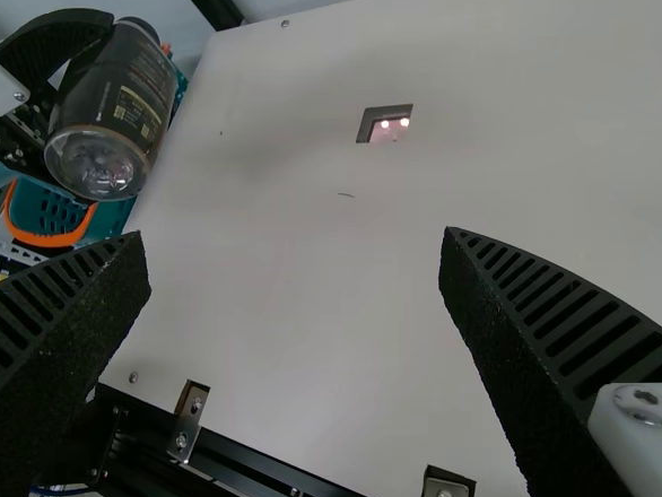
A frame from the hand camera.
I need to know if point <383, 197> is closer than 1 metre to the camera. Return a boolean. True
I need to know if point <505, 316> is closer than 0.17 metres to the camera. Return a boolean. True
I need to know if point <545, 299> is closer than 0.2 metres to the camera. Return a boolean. True
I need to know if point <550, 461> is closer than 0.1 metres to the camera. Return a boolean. True
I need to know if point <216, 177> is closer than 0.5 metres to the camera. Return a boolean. False
